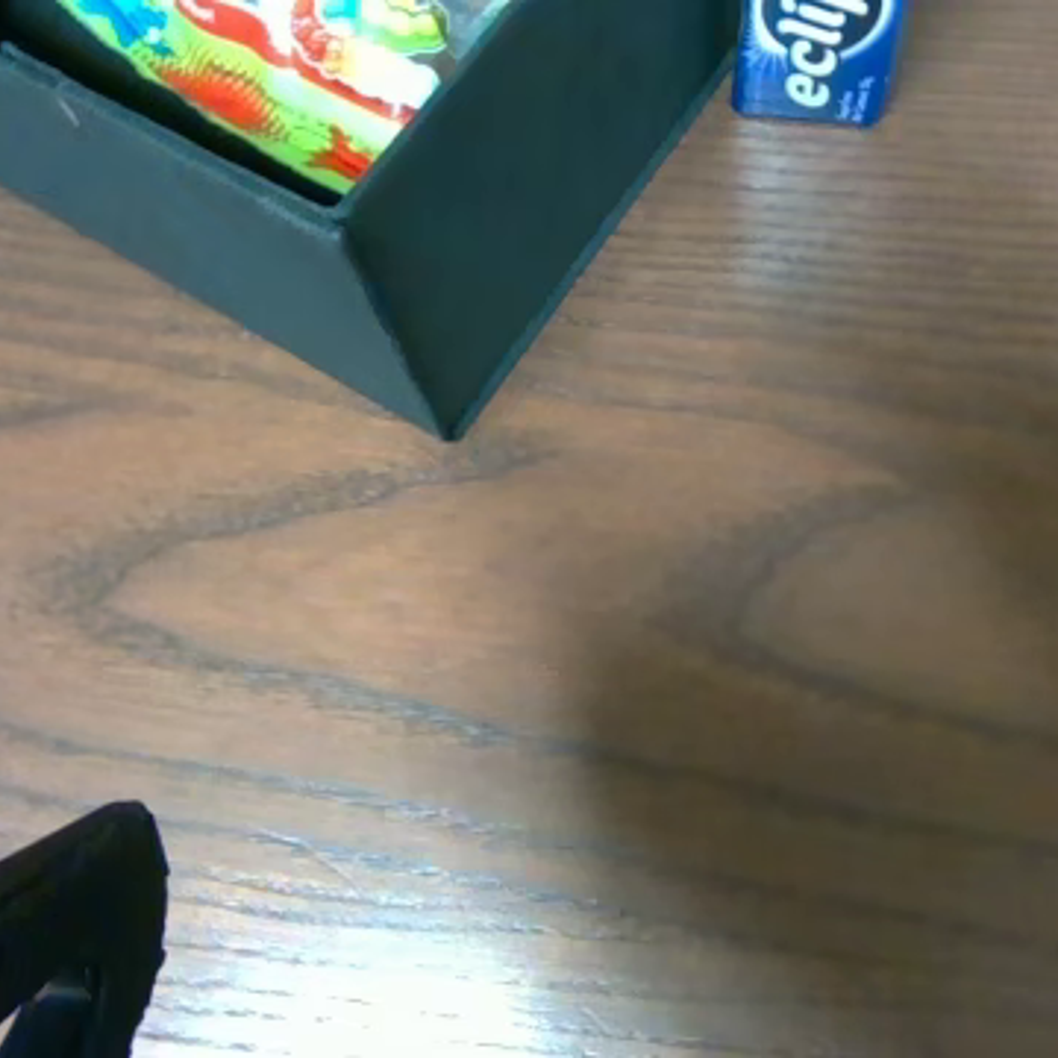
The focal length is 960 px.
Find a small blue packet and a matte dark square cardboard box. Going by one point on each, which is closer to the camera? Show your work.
Small blue packet: at (806, 72), depth ≈ 22.9 cm
Matte dark square cardboard box: at (407, 280), depth ≈ 17.2 cm
Comparison: 17.2 < 22.9
Closer to the camera: matte dark square cardboard box
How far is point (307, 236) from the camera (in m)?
0.156
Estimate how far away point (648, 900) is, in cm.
18.3
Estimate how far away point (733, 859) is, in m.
0.184
